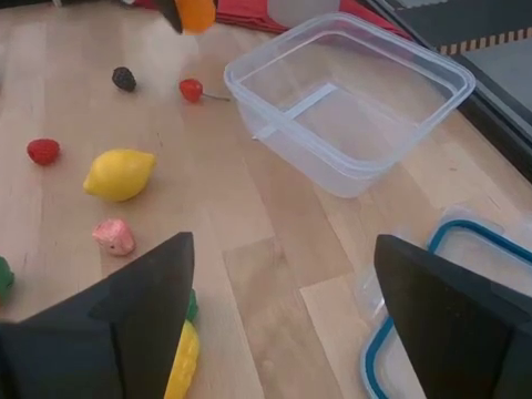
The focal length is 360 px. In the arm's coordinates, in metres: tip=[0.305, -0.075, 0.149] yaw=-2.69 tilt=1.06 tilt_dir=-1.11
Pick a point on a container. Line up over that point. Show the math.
Container: at (344, 92)
Spot straight below the gripper: (270, 385)
Error right in the picture ≈ 0.092 m
Error up in the picture ≈ 0.297 m
Picture right, in the arm's axes = (cos(yaw), sin(yaw)) = (cos(-2.69), sin(-2.69)) = (-0.900, -0.436)
Picture up, in the arm's axes = (-sin(yaw), cos(yaw)) = (0.436, -0.900)
Move = error right * picture right + error up * picture up = 0.092 * (-0.900, -0.436) + 0.297 * (0.436, -0.900) = (0.047, -0.307) m
New position = tip + move = (0.305, -0.075) + (0.047, -0.307) = (0.352, -0.382) m
Length of the move = sqrt(0.047^2 + (-0.307)^2) = 0.311 m
Lined up before moving (within 0.02 m)? 0.311 >= 0.02, so no
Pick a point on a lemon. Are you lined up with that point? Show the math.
Lemon: at (122, 167)
Spot straight below the gripper: (270, 385)
Error right in the picture ≈ -0.118 m
Error up in the picture ≈ 0.152 m
Picture right, in the arm's axes = (cos(yaw), sin(yaw)) = (cos(-2.69), sin(-2.69)) = (-0.900, -0.436)
Picture up, in the arm's axes = (-sin(yaw), cos(yaw)) = (0.436, -0.900)
Move = error right * picture right + error up * picture up = -0.118 * (-0.900, -0.436) + 0.152 * (0.436, -0.900) = (0.172, -0.085) m
New position = tip + move = (0.305, -0.075) + (0.172, -0.085) = (0.477, -0.160) m
Length of the move = sqrt(0.172^2 + (-0.085)^2) = 0.192 m
Lined up (within 0.02 m)? 0.192 >= 0.02, so no
